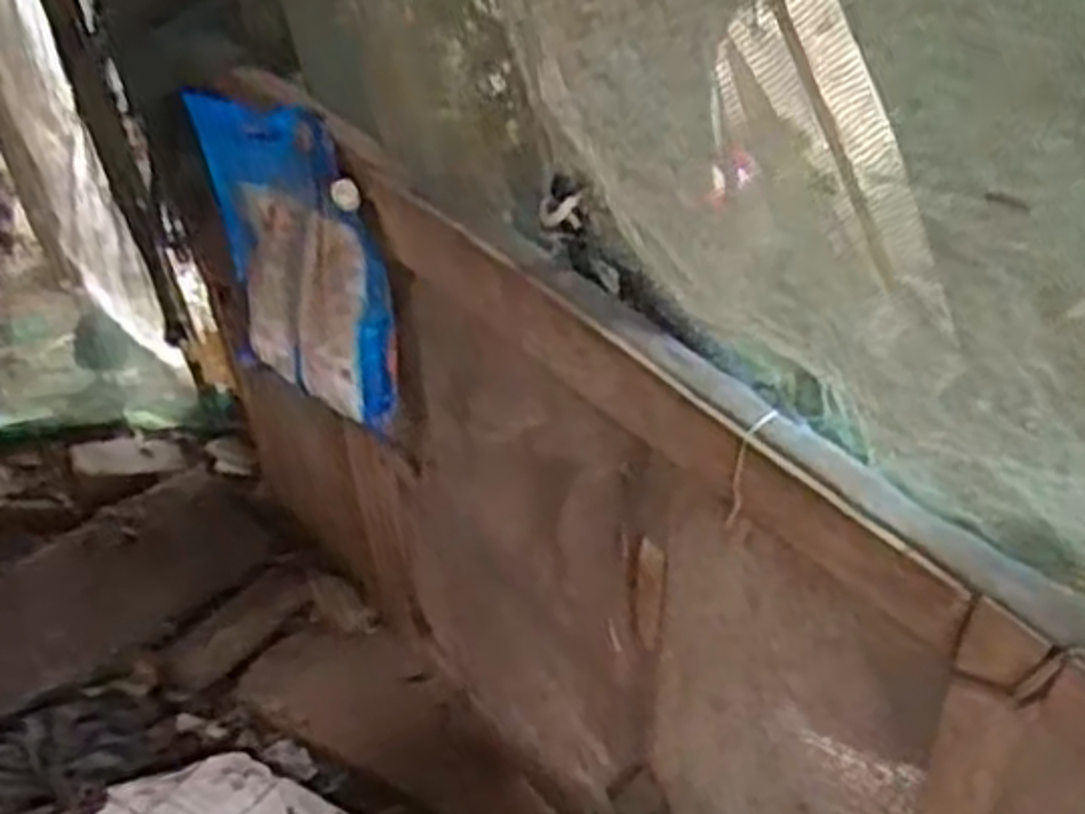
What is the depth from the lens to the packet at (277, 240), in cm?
127.0
